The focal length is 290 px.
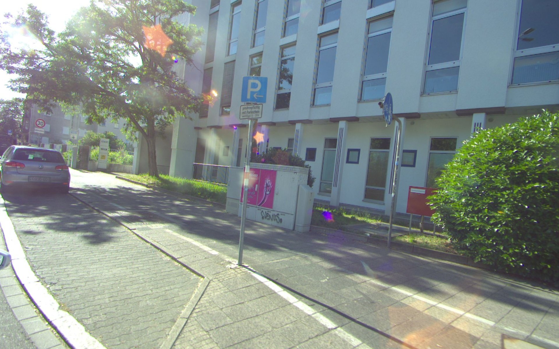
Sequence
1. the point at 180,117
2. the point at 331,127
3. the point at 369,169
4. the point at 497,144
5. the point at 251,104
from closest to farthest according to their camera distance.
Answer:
the point at 251,104 < the point at 497,144 < the point at 369,169 < the point at 331,127 < the point at 180,117

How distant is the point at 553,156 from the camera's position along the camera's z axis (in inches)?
196

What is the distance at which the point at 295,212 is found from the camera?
746 centimetres

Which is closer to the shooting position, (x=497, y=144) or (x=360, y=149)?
(x=497, y=144)

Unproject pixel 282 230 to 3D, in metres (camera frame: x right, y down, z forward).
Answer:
(0.05, 1.19, 7.39)

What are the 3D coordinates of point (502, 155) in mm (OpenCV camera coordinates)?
(4455, -519, 5785)

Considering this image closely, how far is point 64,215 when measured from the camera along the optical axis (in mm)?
6918

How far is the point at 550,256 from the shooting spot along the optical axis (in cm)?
484

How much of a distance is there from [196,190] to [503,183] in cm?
1002

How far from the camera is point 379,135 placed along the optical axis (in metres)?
12.2

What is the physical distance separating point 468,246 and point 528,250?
96cm

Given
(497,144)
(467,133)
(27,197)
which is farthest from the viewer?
(467,133)

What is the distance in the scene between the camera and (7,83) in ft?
42.3

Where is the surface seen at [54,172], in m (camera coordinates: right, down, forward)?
(-7.39, -0.30, 9.38)

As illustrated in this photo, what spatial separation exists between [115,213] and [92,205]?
151 cm

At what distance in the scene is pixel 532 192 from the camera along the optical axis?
5018 millimetres

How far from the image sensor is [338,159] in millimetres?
12048

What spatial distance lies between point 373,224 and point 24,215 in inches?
360

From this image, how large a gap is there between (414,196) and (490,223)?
247cm

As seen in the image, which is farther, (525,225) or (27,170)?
(27,170)

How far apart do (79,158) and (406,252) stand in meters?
26.4

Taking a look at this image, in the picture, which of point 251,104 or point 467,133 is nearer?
point 251,104

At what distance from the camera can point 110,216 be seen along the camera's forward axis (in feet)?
22.7
